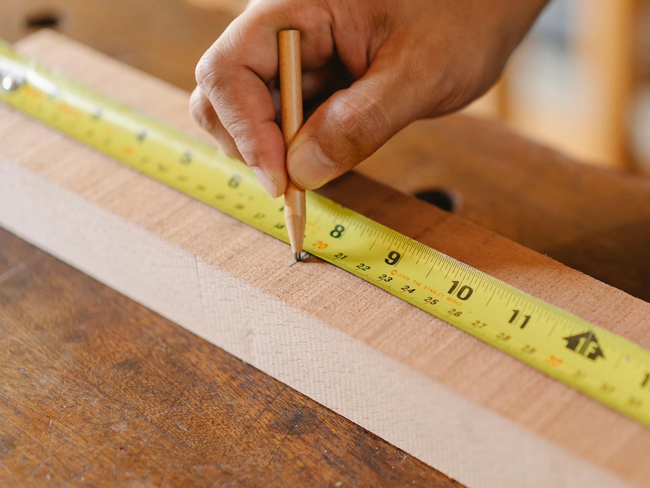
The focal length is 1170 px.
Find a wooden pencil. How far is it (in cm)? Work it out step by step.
Location: (291, 129)
Edges: (289, 29), (297, 259)
Apparent size = sqrt((297 - 289)^2 + (259 - 29)^2) = 230 px
True size ≈ 8.4 cm
Distance = focal length * true size / apparent size = 1170 * 8.4 / 230 = 42.7 cm
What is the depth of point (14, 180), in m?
0.472
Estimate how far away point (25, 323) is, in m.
0.451
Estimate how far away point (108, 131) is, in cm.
48.3
